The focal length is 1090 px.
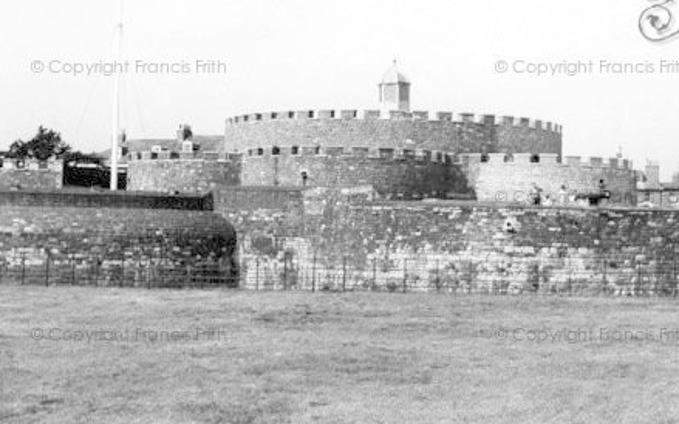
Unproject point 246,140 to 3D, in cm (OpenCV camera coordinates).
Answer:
(-335, -260, 3943)

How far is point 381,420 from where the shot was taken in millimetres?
11221

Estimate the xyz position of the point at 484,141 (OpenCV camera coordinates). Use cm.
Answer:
(521, -252, 3871)

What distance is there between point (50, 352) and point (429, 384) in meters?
5.41

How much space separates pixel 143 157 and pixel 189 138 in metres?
23.3

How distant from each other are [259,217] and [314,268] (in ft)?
8.65

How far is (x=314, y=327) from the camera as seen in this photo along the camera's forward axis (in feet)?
59.9

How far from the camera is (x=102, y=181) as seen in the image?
43909mm

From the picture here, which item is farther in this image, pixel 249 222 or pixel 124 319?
pixel 249 222

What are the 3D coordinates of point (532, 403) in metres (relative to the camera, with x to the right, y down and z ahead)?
(2.17, 2.15, 12.15)

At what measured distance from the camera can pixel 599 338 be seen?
17.6 m

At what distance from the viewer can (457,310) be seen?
21295 mm

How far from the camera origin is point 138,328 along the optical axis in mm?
17656

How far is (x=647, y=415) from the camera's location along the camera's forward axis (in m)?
11.6

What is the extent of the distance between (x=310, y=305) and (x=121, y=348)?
21.3 ft

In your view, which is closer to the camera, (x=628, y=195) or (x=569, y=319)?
(x=569, y=319)

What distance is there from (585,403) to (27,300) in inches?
512

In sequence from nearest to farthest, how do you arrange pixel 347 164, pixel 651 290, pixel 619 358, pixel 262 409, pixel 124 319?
pixel 262 409, pixel 619 358, pixel 124 319, pixel 651 290, pixel 347 164

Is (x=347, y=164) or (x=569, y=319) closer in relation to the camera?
(x=569, y=319)

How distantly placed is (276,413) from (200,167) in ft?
84.2

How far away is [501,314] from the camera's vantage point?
20589 millimetres

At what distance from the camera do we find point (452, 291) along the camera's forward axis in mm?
25876

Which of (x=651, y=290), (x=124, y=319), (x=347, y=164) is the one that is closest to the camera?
(x=124, y=319)
